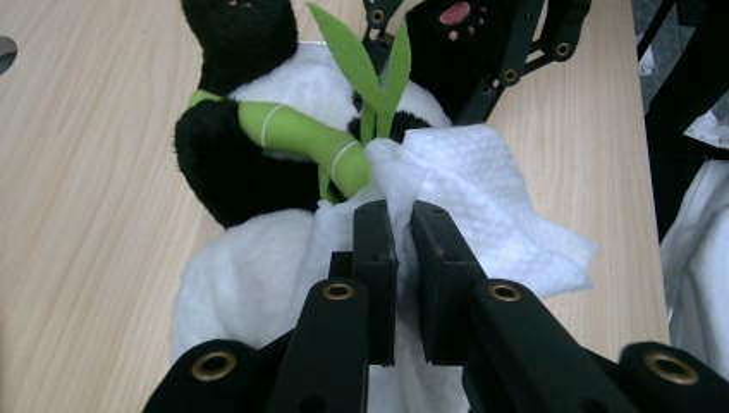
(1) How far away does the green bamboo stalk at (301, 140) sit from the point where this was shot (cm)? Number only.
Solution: 14.8
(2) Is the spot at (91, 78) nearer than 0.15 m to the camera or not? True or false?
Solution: false
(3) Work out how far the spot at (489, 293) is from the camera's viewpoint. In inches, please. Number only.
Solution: 2.7
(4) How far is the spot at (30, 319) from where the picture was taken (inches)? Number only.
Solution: 9.2
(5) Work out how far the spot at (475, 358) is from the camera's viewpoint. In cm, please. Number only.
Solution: 7.1
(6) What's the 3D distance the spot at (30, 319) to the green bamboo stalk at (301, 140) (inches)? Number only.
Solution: 9.0
